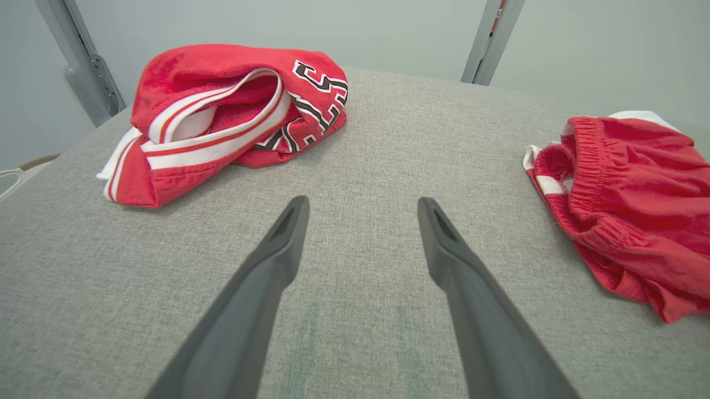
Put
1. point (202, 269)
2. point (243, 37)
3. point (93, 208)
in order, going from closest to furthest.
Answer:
1. point (202, 269)
2. point (93, 208)
3. point (243, 37)

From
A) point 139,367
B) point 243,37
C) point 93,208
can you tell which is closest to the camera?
point 139,367

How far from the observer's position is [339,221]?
0.613 feet

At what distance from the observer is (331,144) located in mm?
243

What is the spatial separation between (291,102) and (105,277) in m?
0.158

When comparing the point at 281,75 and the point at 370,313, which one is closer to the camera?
the point at 370,313

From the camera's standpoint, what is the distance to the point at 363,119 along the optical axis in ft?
0.913

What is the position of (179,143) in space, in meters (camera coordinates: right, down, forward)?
(-0.114, -0.031, 0.174)

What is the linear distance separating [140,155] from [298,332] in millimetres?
153

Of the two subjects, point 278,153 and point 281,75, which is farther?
point 278,153

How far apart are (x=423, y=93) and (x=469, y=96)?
0.064 meters

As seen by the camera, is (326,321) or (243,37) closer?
(326,321)

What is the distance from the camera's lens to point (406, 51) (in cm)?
64.5

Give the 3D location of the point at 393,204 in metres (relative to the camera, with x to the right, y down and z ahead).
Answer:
(0.028, 0.010, 0.200)

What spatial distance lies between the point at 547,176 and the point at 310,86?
0.204 metres

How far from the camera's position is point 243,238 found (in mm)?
173

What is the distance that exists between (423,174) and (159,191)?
0.189 meters

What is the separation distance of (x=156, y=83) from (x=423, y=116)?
0.783 ft

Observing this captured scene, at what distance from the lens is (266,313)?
2.80 inches

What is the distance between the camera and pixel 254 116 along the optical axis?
199 mm

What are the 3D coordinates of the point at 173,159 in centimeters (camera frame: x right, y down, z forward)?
(-11.7, -2.1, 17.3)

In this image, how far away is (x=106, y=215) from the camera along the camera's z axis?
17.7 centimetres

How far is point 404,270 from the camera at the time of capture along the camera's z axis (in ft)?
0.548
